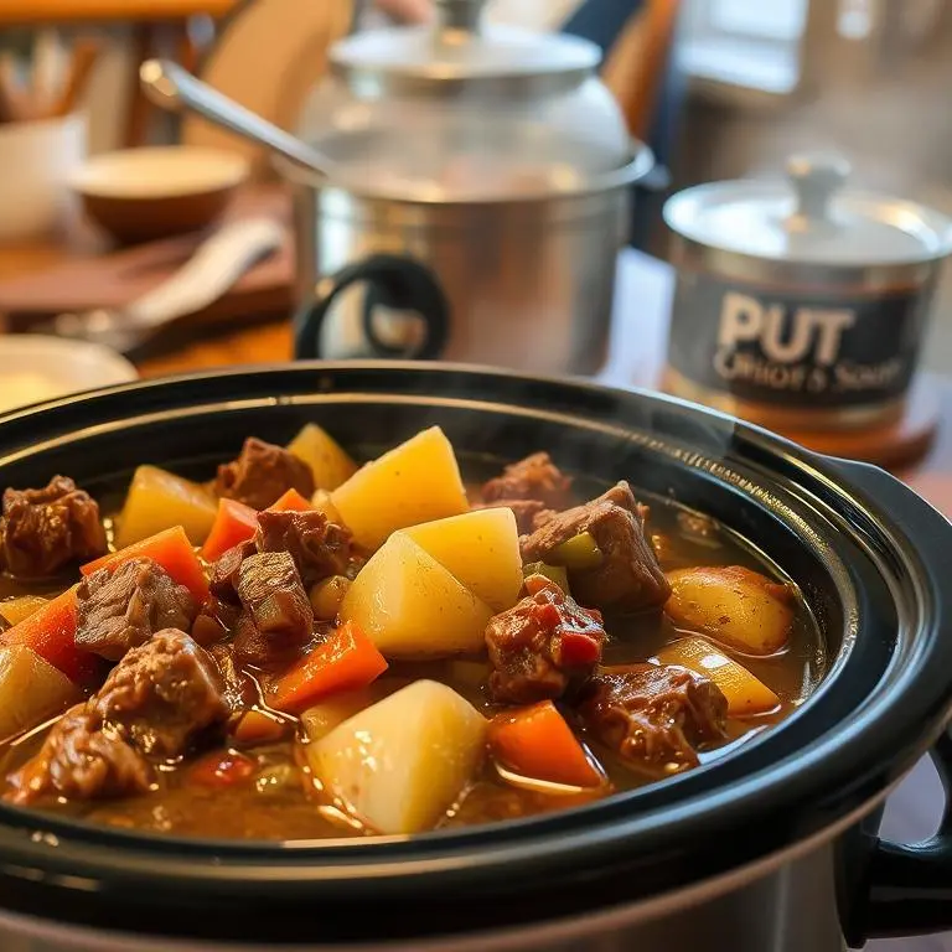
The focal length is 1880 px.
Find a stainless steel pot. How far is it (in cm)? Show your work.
Pixel: (477, 272)
Endpoints: (298, 274), (615, 272)
Apparent span = √((615 − 298)² + (274 − 272)²) = 317 px
Real span ≈ 17.8 cm
Distance from the camera = focal length × real span ÷ apparent span = 1880 × 17.8 ÷ 317 = 105.6 cm
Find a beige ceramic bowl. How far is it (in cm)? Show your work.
Pixel: (158, 190)
Endpoints: (81, 198), (246, 179)
Apparent span = √((246 − 81)² + (198 − 179)²) = 166 px
Real span ≈ 12.9 cm
Distance from the camera = focal length × real span ÷ apparent span = 1880 × 12.9 ÷ 166 = 146.1 cm
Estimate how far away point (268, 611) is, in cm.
73.2
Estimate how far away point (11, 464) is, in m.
0.826
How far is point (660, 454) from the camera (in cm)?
82.4
